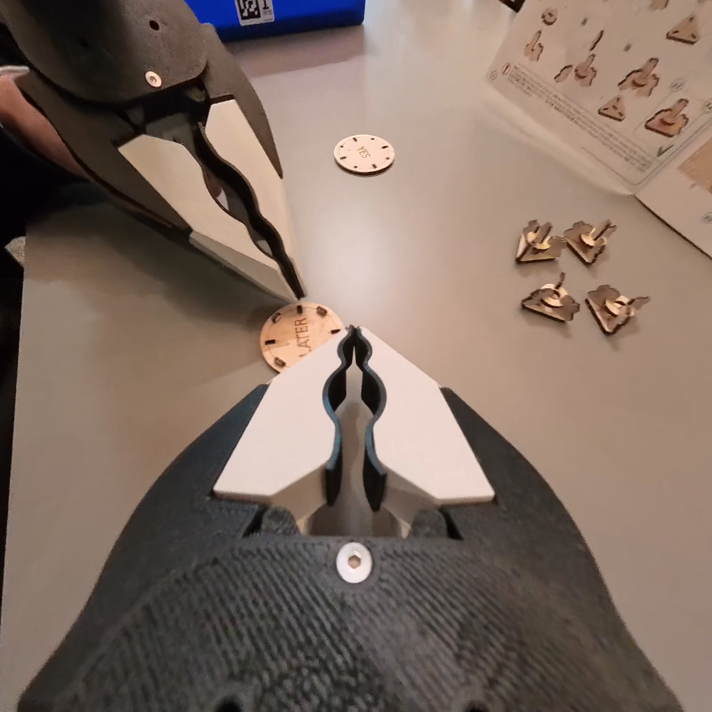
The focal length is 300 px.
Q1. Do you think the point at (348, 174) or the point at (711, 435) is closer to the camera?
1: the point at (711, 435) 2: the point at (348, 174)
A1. 1

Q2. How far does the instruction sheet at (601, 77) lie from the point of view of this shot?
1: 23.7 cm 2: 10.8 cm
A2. 1

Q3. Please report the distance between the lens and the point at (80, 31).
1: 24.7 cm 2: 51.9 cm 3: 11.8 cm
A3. 3

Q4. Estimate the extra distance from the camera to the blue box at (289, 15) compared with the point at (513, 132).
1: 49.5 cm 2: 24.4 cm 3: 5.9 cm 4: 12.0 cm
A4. 3

